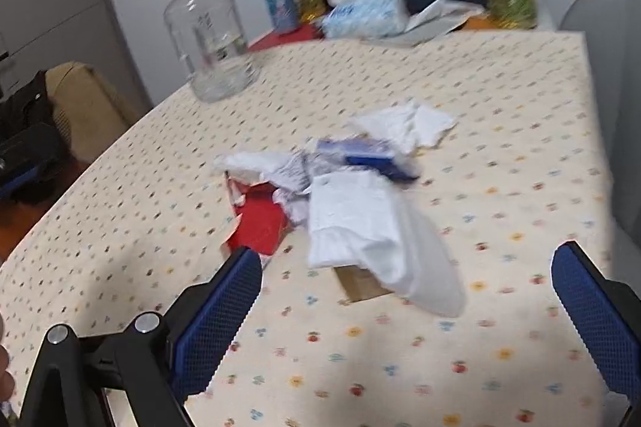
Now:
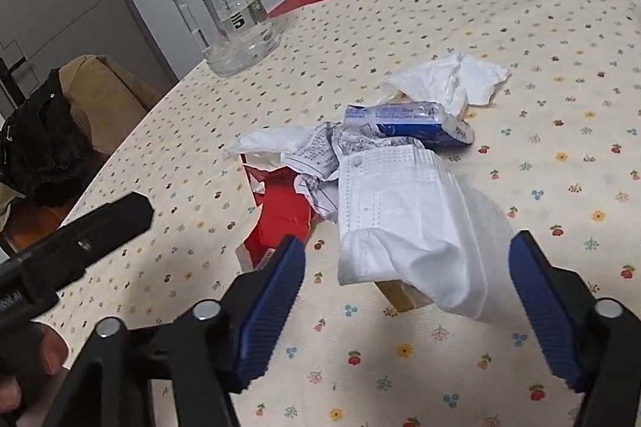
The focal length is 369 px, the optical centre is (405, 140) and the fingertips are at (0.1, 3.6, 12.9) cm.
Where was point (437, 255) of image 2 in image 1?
[382, 246]
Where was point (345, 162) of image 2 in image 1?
[316, 181]
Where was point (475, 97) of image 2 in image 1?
[426, 140]
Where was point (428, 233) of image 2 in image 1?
[377, 233]
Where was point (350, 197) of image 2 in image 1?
[319, 206]
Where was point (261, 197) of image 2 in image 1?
[240, 209]
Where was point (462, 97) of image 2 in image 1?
[414, 139]
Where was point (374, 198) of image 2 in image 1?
[337, 207]
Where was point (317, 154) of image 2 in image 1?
[293, 173]
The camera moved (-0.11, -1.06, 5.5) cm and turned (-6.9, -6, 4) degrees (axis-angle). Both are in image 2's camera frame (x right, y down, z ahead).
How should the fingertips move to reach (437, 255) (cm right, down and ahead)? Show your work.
In image 1: (382, 246)
Lens distortion: small
With the camera's turn undone = (382, 246) rotated by (6.9, 6, -4) degrees = (427, 199)
Disparity in y = 199 - 255 = -56 px
Pixels from centre = 199 - 140 = 59 px
Depth = (focal length * move down - pixels from centre * move ahead) / disparity = (369 * (-1.06) - 59 * 5.5) / (-56) = (-391.14 - 324.5) / (-56) = -715.64 / (-56) = 12.8 cm
Right of the camera ~ 1.2 cm
Down from the camera ~ 4.2 cm
From the fingertips = (right, down, depth) - fingertips = (1.2, 4.2, 12.8) - (0.1, 3.6, 12.9) = (1.1, 0.6, -0.1) cm
If I closed now, would that point be between the fingertips? yes
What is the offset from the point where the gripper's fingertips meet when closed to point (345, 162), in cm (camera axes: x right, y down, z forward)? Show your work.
In image 1: (316, 181)
Lens distortion: small
With the camera's turn undone = (316, 181) rotated by (6.9, 6, -4) degrees = (358, 141)
Disparity in y = 141 - 162 = -21 px
Pixels from centre = 141 - 140 = 1 px
Depth = (focal length * move down - pixels from centre * move ahead) / disparity = (369 * (-1.06) - 1 * 5.5) / (-21) = (-391.14 - 5.5) / (-21) = -396.64 / (-21) = 18.9 cm
Right of the camera = (x - centre x) * depth / focal length = (345 - 405) * 18.9 / 369 = -3.1 cm
Down from the camera = (y - centre y) * depth / focal length = (162 - 140) * 18.9 / 369 = 1.1 cm
From the fingertips = (right, down, depth) - fingertips = (-3.1, 1.1, 18.9) - (0.1, 3.6, 12.9) = (-3.2, -2.5, 6.0) cm
If I closed now, would that point be between the fingertips? no
